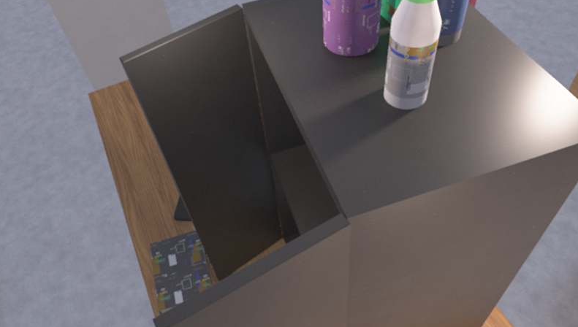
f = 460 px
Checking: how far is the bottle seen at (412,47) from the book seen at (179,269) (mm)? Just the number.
798

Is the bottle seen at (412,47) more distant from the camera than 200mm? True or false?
true

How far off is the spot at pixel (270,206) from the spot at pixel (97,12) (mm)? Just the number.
2012

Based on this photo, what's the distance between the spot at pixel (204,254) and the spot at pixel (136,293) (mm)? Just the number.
1072

